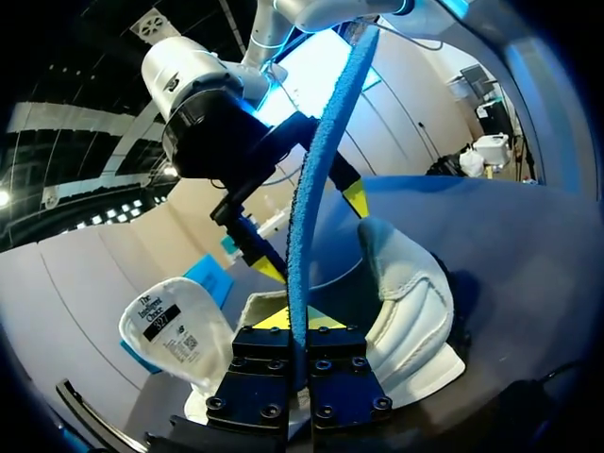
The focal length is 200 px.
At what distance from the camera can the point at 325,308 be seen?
26.3 centimetres

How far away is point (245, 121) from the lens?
0.122 metres

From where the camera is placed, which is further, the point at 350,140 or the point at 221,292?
the point at 350,140

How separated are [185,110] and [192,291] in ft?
0.410

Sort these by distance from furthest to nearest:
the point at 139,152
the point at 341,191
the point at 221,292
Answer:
the point at 139,152 > the point at 221,292 > the point at 341,191

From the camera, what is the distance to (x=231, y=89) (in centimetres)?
16.4

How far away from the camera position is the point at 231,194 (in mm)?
178

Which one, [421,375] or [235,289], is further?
[235,289]

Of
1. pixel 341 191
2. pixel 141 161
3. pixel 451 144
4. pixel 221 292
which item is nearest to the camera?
pixel 341 191

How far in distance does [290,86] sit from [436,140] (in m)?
1.776

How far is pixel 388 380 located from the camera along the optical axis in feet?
0.248

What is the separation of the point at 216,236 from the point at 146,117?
3.666 m

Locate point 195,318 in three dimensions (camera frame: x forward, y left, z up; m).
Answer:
(0.127, 0.080, -0.067)

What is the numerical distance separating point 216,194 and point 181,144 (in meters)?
2.492

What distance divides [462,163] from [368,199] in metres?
1.875

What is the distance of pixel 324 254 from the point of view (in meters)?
0.414

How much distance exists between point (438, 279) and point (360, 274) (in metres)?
0.201

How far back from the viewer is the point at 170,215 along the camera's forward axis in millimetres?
2428

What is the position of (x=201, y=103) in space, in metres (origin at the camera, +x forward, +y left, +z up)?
(0.093, 0.061, 0.078)

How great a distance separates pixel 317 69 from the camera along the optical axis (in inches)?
47.43

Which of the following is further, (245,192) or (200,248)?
(200,248)

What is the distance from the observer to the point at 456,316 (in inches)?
4.74

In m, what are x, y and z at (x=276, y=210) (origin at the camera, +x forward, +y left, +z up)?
(2.273, 0.278, 0.233)
